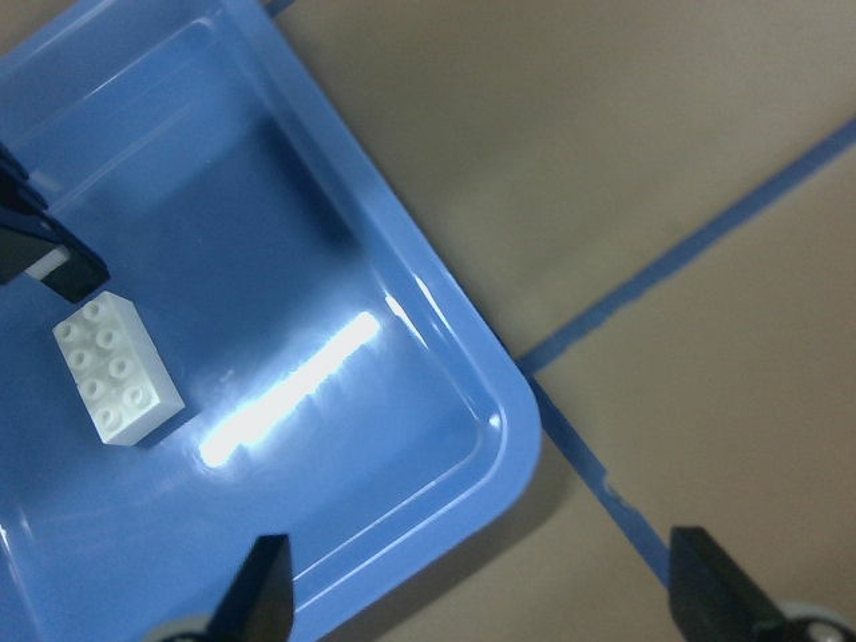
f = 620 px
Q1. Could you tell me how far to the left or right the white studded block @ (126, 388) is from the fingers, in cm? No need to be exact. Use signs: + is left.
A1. +16

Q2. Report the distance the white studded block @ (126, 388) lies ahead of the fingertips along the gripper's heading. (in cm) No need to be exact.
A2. 14

